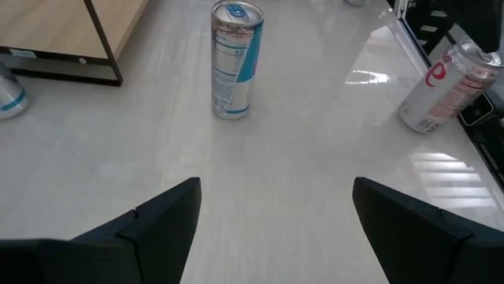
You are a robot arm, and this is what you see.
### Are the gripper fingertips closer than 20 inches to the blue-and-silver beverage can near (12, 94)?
yes

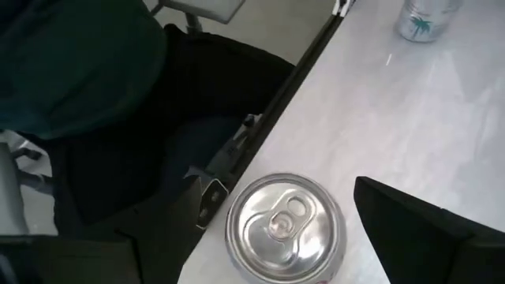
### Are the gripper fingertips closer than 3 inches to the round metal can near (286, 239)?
no

